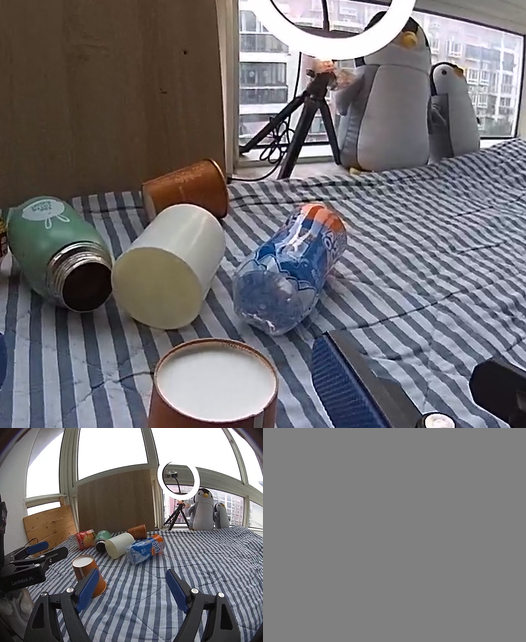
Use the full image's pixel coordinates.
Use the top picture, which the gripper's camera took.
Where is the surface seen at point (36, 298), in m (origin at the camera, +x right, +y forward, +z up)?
(-0.197, 0.346, -0.077)

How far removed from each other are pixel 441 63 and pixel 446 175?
0.27m

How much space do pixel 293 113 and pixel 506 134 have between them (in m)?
0.77

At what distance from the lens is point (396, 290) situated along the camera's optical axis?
1.327ft

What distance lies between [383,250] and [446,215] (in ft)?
0.55

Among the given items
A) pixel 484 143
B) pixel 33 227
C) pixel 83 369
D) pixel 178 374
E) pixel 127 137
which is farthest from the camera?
pixel 484 143

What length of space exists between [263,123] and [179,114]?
22.1 cm

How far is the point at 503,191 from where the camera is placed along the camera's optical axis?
0.68 meters

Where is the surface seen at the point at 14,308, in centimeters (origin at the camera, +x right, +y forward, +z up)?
(-20.9, 32.8, -8.3)

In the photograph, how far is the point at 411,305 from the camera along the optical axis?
383 millimetres

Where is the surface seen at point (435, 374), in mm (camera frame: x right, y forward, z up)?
(134, 297, -117)

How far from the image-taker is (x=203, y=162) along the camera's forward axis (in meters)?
0.51

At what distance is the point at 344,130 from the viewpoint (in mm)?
770

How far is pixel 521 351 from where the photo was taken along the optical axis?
325 mm

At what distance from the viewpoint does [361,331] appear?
0.35 meters

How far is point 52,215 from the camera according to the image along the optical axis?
0.35 m

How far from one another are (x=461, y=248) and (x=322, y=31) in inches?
14.31

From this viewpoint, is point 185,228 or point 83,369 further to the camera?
point 185,228

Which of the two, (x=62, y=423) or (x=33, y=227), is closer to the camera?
(x=62, y=423)

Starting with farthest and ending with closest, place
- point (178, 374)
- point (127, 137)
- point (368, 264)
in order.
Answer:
point (127, 137)
point (368, 264)
point (178, 374)

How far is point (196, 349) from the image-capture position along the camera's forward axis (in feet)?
0.62

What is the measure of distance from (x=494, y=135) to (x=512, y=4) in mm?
356

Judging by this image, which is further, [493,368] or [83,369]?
[83,369]
